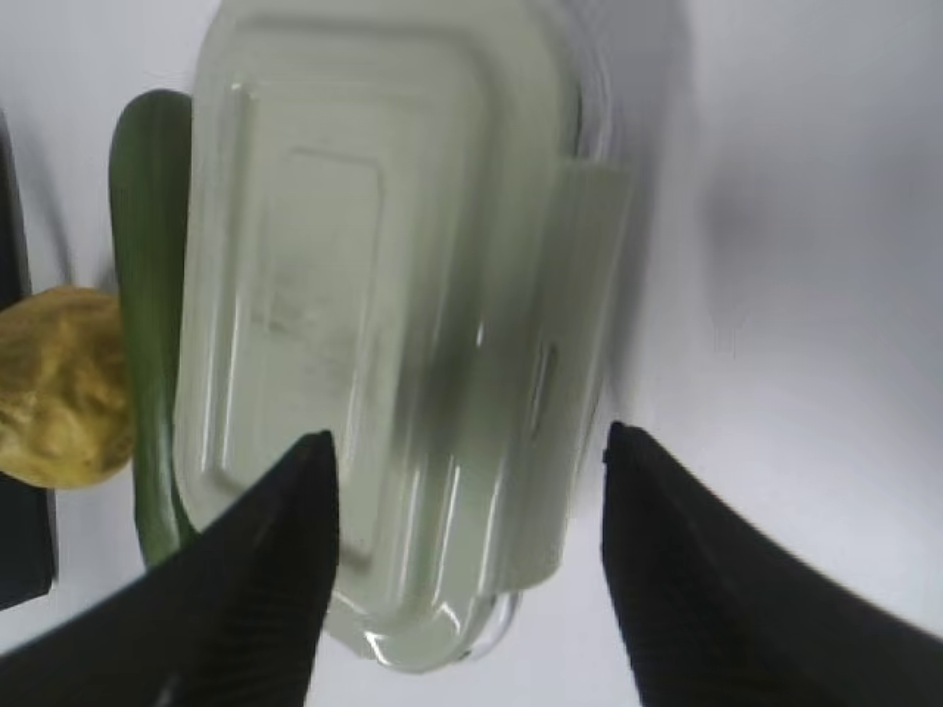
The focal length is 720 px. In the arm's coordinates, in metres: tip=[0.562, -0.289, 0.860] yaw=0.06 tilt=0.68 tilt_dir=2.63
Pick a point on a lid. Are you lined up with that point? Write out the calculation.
Lid: at (385, 265)
Where the gripper would land if lowered straight down: (530, 450)
Offset right in the image: about -0.026 m
Offset up in the image: about 0.036 m
Image right, in the arm's axes = (cos(yaw), sin(yaw)) = (cos(0.06), sin(0.06)) = (0.998, 0.060)
Image up, in the arm's axes = (-sin(yaw), cos(yaw)) = (-0.060, 0.998)
Move = offset right * image right + offset up * image up = -0.026 * (0.998, 0.060) + 0.036 * (-0.060, 0.998) = (-0.028, 0.034) m
Target = tip + move = (0.562, -0.289) + (-0.028, 0.034) = (0.534, -0.255) m
Distance to move = sqrt((-0.028)^2 + 0.034^2) = 0.044 m
Lined up (within 0.02 m)? 0.044 >= 0.02, so no
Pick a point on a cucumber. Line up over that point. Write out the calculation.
Cucumber: at (149, 295)
Where the gripper would land if lowered straight down: (530, 450)
Offset right in the image: about -0.140 m
Offset up in the image: about 0.026 m
Image right, in the arm's axes = (cos(yaw), sin(yaw)) = (cos(0.06), sin(0.06)) = (0.998, 0.060)
Image up, in the arm's axes = (-sin(yaw), cos(yaw)) = (-0.060, 0.998)
Move = offset right * image right + offset up * image up = -0.140 * (0.998, 0.060) + 0.026 * (-0.060, 0.998) = (-0.141, 0.018) m
Target = tip + move = (0.562, -0.289) + (-0.141, 0.018) = (0.421, -0.271) m
Distance to move = sqrt((-0.141)^2 + 0.018^2) = 0.142 m
Already lined up (within 0.02 m)? 0.142 >= 0.02, so no
